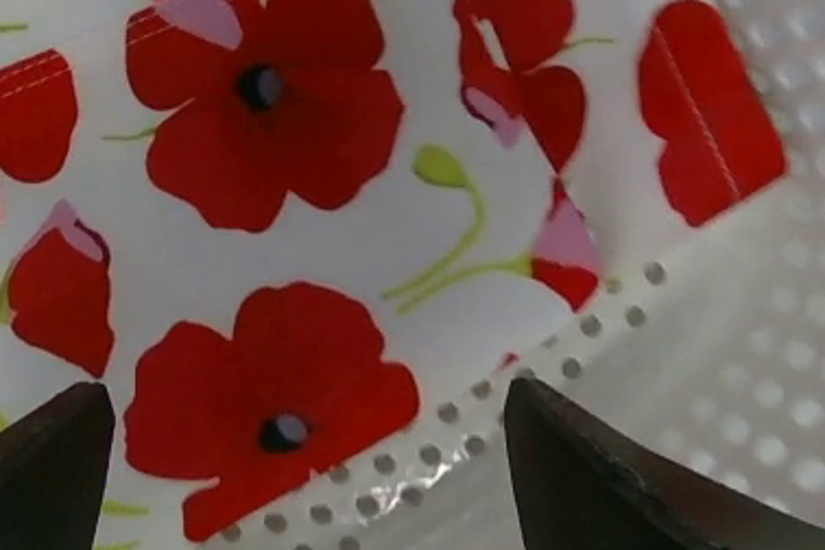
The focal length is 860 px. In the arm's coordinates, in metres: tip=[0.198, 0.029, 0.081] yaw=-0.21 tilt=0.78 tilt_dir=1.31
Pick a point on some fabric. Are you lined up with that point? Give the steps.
Fabric: pixel (249, 101)
Spot straight below the gripper: (298, 342)
Error right in the image: about -0.011 m
Error up in the image: about 0.056 m
Image right, in the arm's axes = (cos(yaw), sin(yaw)) = (cos(-0.21), sin(-0.21)) = (0.978, -0.208)
Image up, in the arm's axes = (-sin(yaw), cos(yaw)) = (0.208, 0.978)
Move = error right * image right + error up * image up = -0.011 * (0.978, -0.208) + 0.056 * (0.208, 0.978) = (0.001, 0.057) m
Goal = tip + move = (0.198, 0.029) + (0.001, 0.057) = (0.199, 0.086) m
Distance to move = sqrt(0.001^2 + 0.057^2) = 0.057 m
Lined up (within 0.02 m)? 0.057 >= 0.02, so no
